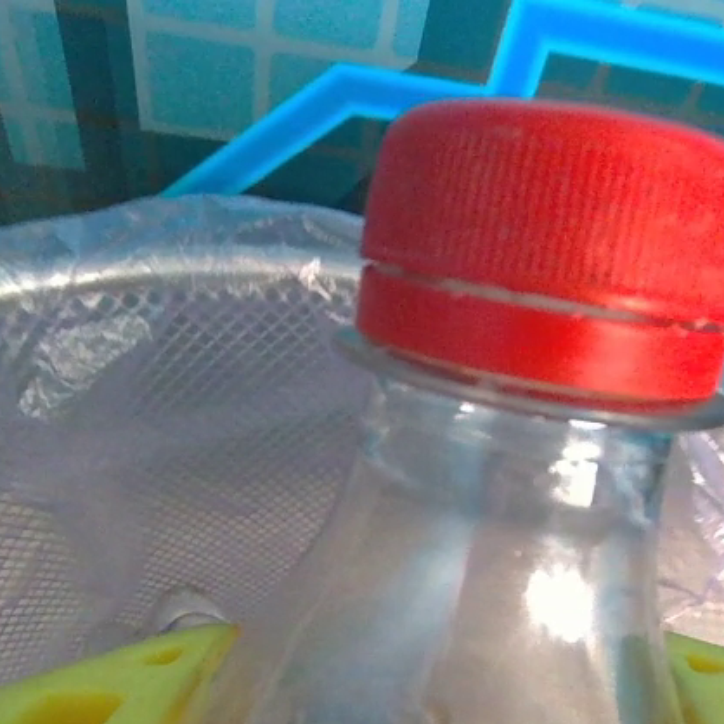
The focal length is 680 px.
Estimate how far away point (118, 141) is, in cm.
23.0
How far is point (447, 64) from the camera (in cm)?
22.3
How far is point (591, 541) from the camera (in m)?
0.069
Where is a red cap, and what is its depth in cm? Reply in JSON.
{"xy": [560, 243], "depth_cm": 6.0}
